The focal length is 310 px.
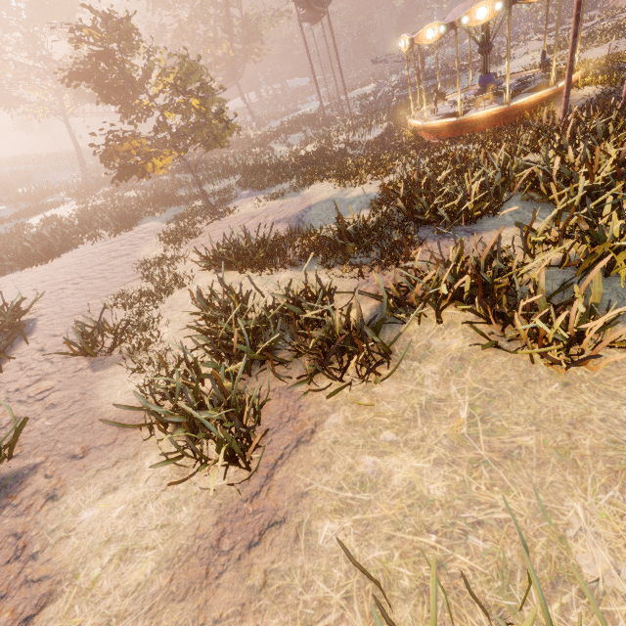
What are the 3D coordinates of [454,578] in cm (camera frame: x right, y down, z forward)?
(131, 246, 290)

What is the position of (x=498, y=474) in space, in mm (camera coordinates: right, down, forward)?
(2039, 1781, 3443)

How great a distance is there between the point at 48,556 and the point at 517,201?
10719 mm

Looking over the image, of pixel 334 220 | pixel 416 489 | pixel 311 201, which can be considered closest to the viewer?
pixel 416 489

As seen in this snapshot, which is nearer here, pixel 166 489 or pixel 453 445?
pixel 453 445

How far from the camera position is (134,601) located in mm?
3344

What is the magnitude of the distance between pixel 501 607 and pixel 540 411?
210 centimetres

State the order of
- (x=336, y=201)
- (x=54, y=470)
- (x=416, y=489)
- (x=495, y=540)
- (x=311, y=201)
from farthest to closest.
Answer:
(x=311, y=201) > (x=336, y=201) > (x=54, y=470) > (x=416, y=489) > (x=495, y=540)

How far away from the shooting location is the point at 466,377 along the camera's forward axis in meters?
4.49

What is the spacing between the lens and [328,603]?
9.81ft

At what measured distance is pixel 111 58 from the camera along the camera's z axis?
10.2m

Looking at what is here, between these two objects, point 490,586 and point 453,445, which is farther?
point 453,445

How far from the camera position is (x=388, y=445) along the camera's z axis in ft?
13.4

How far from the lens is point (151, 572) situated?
11.6 feet

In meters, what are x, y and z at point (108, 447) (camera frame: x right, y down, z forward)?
(-3.41, 2.24, 5.20)

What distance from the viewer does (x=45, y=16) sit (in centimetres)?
2347

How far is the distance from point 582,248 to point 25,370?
1203cm

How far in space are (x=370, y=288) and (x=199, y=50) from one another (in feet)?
153

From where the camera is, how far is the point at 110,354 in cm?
759

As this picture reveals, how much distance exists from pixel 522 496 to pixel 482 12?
1682 centimetres

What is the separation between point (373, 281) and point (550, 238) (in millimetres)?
3534

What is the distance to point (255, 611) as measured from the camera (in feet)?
10.1

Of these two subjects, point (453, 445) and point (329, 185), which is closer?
point (453, 445)
